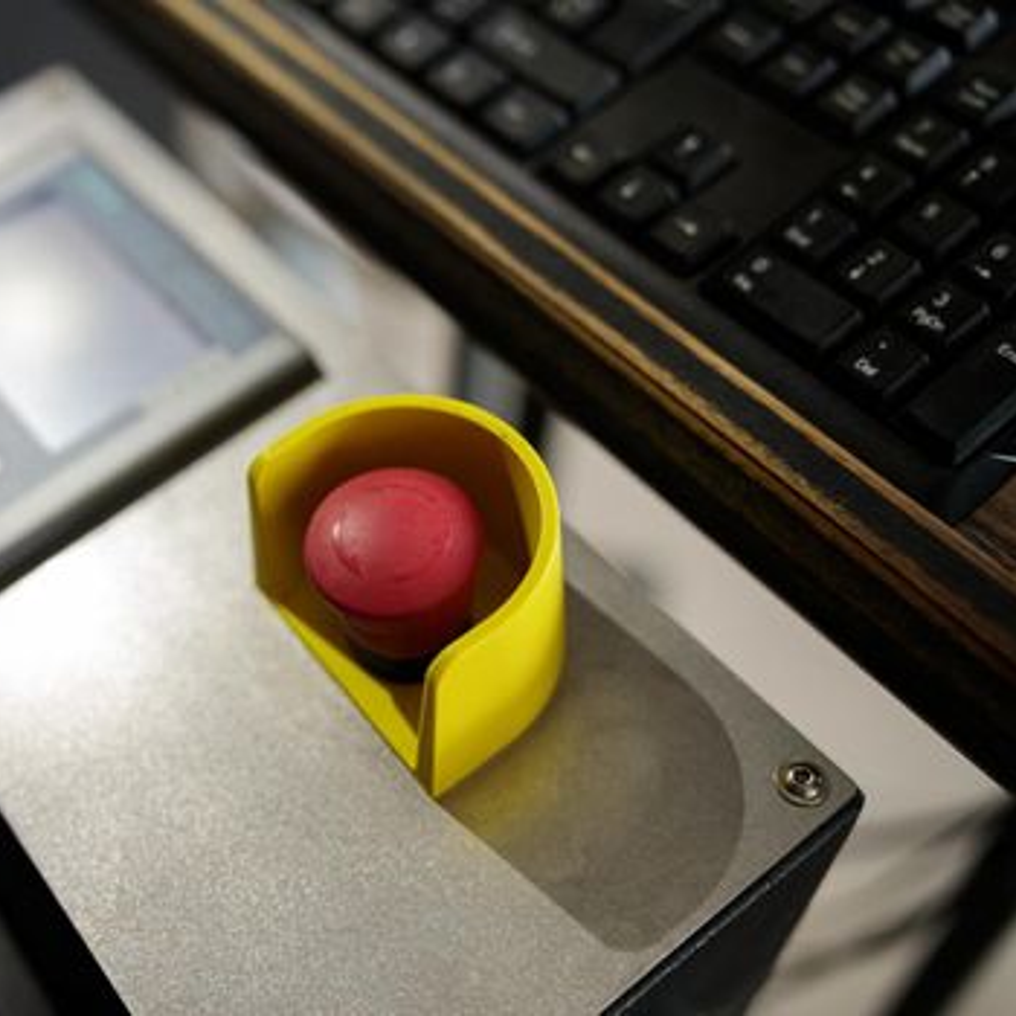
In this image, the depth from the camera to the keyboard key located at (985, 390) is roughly 50.3 centimeters.
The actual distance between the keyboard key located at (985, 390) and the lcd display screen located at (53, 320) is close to 22.0 centimeters.
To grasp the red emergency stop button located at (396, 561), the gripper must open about 4.0 centimeters.
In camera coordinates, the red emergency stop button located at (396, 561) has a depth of 47.8 centimeters.
